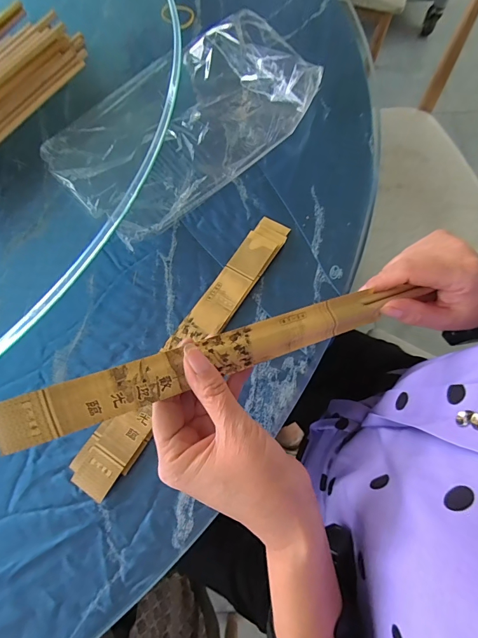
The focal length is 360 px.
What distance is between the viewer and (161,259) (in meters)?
0.353

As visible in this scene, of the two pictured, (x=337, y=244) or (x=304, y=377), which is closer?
(x=304, y=377)

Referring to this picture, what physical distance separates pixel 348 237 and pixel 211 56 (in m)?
0.258

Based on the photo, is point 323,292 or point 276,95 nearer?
point 323,292

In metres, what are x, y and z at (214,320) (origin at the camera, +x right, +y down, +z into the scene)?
(-0.022, 0.001, 0.319)

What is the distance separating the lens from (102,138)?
397mm

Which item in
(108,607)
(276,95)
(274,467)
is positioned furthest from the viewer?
(276,95)

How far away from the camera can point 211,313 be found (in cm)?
32.2

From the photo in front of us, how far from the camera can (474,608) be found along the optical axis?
152 mm

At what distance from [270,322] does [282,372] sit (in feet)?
0.269

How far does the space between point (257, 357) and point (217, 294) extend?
0.104 m

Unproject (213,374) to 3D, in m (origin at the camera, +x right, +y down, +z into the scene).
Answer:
(-0.016, 0.035, 0.221)

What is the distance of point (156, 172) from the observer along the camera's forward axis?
0.392 m

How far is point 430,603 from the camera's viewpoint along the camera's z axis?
0.557ft

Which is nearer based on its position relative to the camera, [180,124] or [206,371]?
[206,371]

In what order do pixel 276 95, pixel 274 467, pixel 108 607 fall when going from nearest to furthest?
1. pixel 274 467
2. pixel 108 607
3. pixel 276 95

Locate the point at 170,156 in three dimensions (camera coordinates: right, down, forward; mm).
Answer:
(-76, -180, 401)

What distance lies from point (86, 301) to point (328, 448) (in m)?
0.302

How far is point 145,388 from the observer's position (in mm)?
219

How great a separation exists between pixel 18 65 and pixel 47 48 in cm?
3.7

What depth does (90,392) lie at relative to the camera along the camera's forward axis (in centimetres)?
20.9

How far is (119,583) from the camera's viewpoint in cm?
25.7

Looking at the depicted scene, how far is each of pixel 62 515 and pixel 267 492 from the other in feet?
0.586
